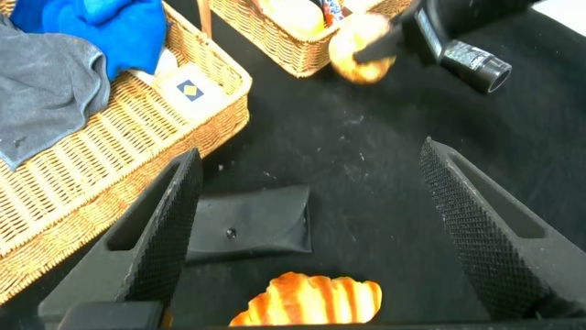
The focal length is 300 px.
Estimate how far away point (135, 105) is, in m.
0.369
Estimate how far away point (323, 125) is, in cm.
40.1
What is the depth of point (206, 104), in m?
0.362
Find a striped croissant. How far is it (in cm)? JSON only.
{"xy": [302, 299], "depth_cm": 25.2}
